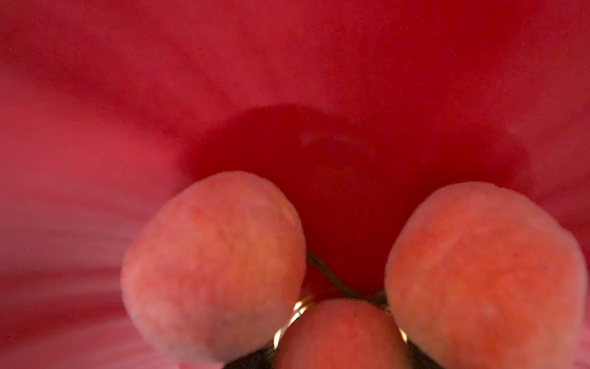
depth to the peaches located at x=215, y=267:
0.065 m
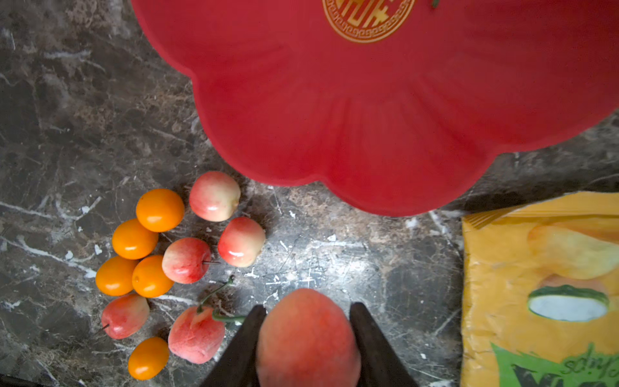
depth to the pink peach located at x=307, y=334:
0.069 m
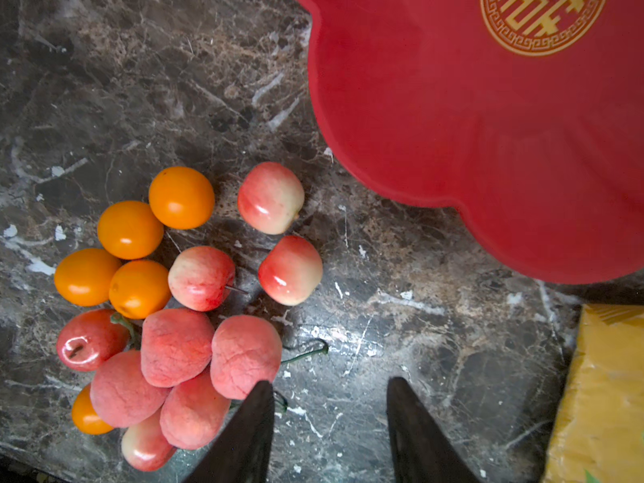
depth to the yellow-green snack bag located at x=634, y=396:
0.137 m
